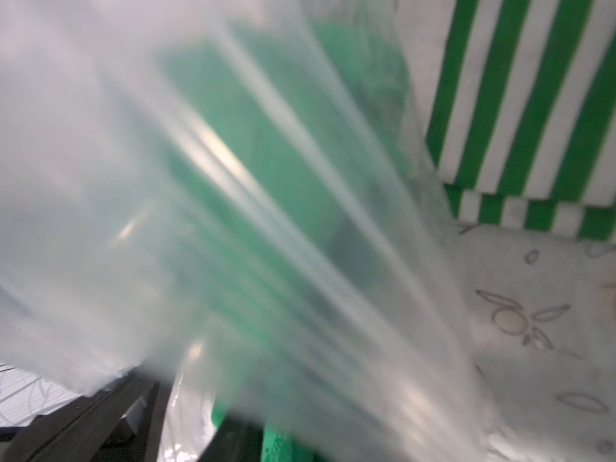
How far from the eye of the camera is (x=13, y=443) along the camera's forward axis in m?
0.13

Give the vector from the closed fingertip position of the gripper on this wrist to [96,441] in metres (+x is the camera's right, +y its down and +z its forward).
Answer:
(-0.111, 0.053, 0.039)

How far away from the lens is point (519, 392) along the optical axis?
78mm

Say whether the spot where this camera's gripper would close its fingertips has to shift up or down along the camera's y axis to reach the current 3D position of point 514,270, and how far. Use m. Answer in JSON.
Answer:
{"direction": "up", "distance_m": 0.041}

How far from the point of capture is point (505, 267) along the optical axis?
73 millimetres

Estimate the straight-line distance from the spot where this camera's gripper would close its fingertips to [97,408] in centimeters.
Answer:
13.0

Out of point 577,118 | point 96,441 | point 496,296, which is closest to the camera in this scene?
point 577,118

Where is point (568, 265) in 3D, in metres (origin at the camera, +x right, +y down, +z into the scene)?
(0.064, 0.008, 0.065)

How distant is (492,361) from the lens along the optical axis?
0.08 m

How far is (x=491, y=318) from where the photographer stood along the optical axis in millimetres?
78

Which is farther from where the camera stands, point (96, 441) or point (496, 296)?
point (96, 441)

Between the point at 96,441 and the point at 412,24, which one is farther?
the point at 96,441

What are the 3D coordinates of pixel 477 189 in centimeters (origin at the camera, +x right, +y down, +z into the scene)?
(4.4, -1.0, 6.8)

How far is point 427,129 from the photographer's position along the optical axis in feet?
0.23

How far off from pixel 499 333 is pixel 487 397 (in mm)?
22

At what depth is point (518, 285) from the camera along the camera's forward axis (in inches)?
2.86

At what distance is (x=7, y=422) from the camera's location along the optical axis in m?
0.52

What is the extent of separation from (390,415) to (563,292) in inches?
2.48

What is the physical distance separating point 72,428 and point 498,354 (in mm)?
201

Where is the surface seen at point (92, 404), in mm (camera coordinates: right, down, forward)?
(-121, 90, 142)

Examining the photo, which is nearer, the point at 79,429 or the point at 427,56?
the point at 427,56

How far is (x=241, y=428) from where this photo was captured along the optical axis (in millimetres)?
65

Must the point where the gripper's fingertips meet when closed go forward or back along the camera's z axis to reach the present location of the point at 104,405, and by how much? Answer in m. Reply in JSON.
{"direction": "forward", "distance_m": 0.046}

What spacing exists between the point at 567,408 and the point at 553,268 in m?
0.04

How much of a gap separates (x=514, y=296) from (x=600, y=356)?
20 millimetres

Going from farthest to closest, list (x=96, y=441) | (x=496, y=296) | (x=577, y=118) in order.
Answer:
(x=96, y=441), (x=496, y=296), (x=577, y=118)
